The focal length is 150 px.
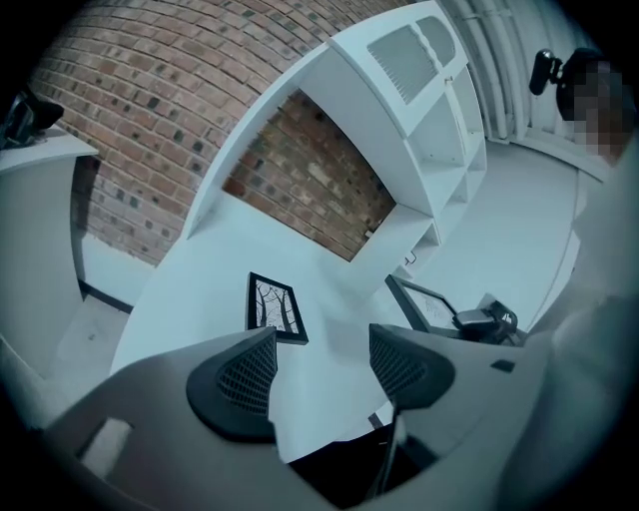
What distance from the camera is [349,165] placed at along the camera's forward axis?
24.88 inches

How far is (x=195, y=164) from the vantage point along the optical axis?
379 mm

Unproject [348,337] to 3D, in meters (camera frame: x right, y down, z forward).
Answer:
(0.068, 0.219, 0.360)

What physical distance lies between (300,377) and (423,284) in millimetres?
868

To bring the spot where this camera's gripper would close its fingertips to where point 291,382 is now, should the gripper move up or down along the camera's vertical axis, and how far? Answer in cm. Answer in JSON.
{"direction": "down", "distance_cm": 13.1}

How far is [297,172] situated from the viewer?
0.566 meters

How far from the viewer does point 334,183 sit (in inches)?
25.72

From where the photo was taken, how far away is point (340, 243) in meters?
0.852

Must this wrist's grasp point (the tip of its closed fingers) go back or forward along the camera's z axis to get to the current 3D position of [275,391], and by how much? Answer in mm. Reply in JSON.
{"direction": "forward", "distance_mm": 41}

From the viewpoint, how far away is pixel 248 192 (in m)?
0.531

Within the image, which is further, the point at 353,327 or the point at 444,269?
the point at 444,269

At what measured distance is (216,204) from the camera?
43.8 centimetres

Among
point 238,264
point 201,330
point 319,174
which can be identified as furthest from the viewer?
point 319,174

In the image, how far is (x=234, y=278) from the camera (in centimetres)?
28.0

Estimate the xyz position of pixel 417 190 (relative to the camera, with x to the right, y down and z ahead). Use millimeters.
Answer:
(369, -245, 506)

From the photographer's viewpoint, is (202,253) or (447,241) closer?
(202,253)

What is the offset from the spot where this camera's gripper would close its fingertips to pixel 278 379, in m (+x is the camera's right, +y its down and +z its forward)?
(-0.069, 0.121, 0.058)

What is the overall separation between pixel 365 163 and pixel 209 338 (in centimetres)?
82.4

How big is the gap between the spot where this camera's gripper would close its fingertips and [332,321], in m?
0.300

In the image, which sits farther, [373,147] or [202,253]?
[373,147]

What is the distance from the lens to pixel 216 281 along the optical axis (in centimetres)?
24.1

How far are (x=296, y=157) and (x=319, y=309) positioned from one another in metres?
0.557

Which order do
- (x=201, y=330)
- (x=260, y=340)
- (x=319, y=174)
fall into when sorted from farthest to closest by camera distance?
(x=319, y=174) → (x=201, y=330) → (x=260, y=340)

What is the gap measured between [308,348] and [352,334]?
0.587ft

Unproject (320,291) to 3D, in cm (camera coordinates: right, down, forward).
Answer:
(-0.5, 12.6, 48.3)

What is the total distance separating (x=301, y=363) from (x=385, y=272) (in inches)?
22.50

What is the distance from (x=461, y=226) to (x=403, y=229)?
47.0 centimetres
